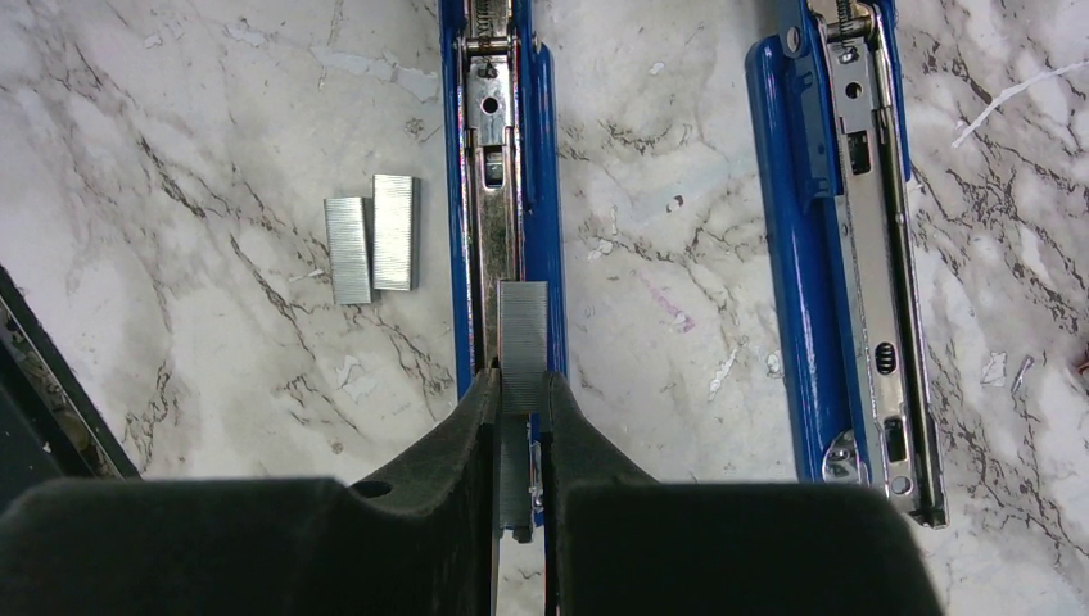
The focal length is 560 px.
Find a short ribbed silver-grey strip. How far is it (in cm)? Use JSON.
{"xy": [346, 227], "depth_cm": 17.2}
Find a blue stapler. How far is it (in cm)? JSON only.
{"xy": [826, 96], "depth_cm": 14.0}
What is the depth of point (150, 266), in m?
0.18
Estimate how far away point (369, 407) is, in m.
0.19
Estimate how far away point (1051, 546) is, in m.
0.18
